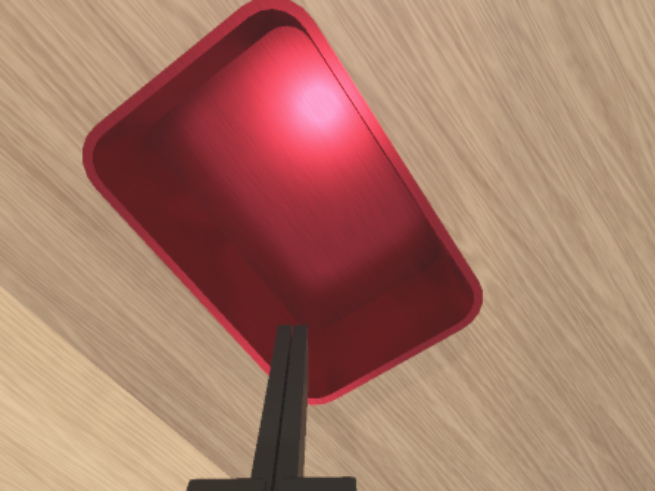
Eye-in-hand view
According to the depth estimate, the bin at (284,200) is 29.4 cm from the camera.
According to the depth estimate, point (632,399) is 36.8 cm from the camera.
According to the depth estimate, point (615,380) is 36.0 cm from the camera.
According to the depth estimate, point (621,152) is 28.5 cm from the camera.
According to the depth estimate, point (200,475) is 126.4 cm from the camera.
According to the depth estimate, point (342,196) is 29.3 cm from the camera.
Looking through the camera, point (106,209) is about 29.9 cm away.
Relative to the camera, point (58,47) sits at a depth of 25.9 cm.
